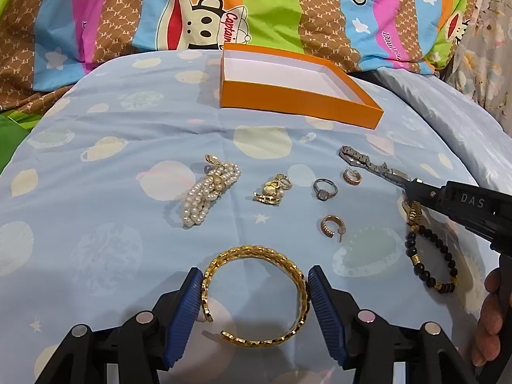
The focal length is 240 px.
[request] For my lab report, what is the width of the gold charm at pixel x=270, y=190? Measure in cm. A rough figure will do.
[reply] About 2 cm
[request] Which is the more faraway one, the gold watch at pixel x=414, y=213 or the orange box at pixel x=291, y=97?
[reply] The orange box
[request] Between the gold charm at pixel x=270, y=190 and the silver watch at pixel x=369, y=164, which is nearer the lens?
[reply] The gold charm
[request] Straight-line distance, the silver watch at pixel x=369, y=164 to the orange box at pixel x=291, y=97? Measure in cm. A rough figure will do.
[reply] About 11 cm
